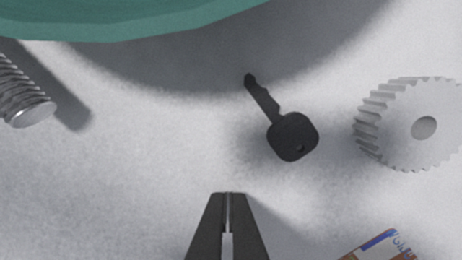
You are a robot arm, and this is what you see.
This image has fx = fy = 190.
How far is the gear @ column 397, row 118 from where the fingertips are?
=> Approx. 0.082 metres.
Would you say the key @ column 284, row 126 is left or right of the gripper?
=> Right.
